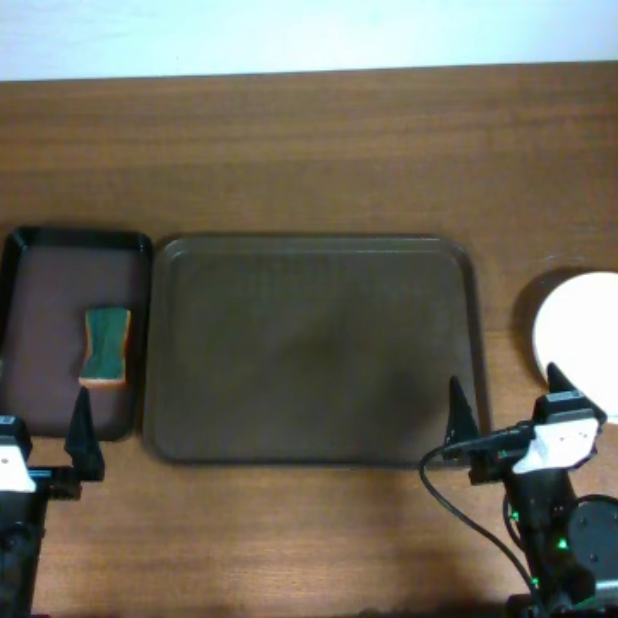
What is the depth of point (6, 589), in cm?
62.5
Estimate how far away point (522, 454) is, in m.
0.697
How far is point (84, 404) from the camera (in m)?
0.755
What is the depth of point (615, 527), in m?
0.601
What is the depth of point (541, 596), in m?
0.712
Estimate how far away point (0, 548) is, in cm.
60.2
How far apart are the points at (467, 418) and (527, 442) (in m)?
0.055
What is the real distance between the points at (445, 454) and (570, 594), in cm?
16.8
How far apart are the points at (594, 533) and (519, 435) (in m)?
0.121
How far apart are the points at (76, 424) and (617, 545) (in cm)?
46.2
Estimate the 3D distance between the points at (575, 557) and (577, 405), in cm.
16.9
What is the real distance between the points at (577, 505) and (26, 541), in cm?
45.8
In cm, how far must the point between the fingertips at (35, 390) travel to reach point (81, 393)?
5.2
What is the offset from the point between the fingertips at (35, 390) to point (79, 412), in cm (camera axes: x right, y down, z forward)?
5.2, 1.7, -3.7
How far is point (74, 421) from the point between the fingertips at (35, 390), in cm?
7.0
